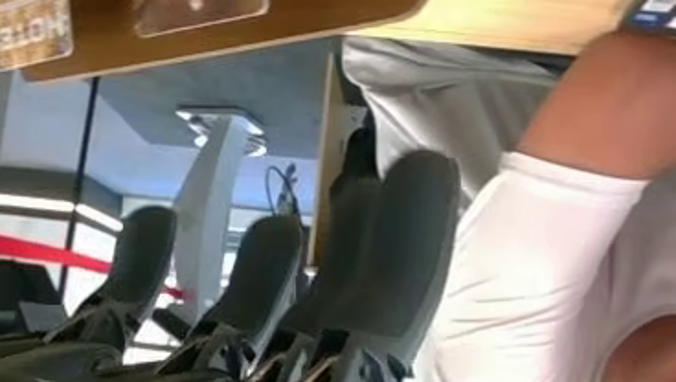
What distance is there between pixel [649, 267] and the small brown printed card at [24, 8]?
55.4 cm
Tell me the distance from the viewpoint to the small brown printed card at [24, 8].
29.0 cm
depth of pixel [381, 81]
94.0 cm
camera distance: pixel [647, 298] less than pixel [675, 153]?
no
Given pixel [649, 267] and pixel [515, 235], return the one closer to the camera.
pixel [515, 235]
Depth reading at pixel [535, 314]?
57.0 cm
